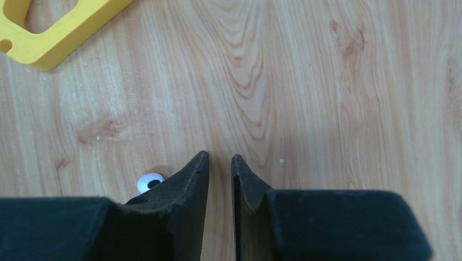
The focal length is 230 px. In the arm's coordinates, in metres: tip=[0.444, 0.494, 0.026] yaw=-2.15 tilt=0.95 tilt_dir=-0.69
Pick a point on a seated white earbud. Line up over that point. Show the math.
Seated white earbud: at (151, 179)
Where the gripper would land: (218, 156)
Gap right in the image ≈ -0.042 m
Gap up in the image ≈ -0.014 m
Image right, in the arm's axes = (cos(yaw), sin(yaw)) = (cos(-2.15), sin(-2.15)) = (-0.547, -0.837)
Image up, in the arm's axes = (-sin(yaw), cos(yaw)) = (0.837, -0.547)
Move = gap right * image right + gap up * image up = -0.042 * (-0.547, -0.837) + (-0.014) * (0.837, -0.547) = (0.011, 0.043) m
New position = tip + move = (0.444, 0.494) + (0.011, 0.043) = (0.455, 0.537) m
Length of the move = sqrt(0.011^2 + 0.043^2) = 0.044 m
Lined up before moving (within 0.02 m)? 0.044 >= 0.02, so no
